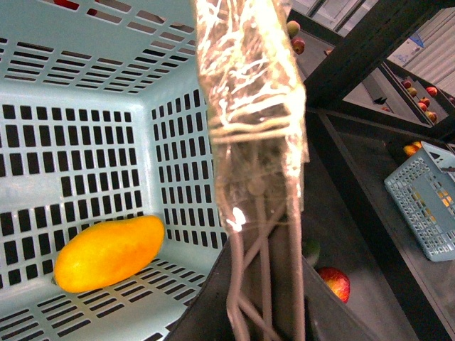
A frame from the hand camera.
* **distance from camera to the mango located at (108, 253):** 26 cm
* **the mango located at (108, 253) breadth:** 6 cm
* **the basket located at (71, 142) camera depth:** 30 cm
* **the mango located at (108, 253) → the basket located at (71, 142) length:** 13 cm
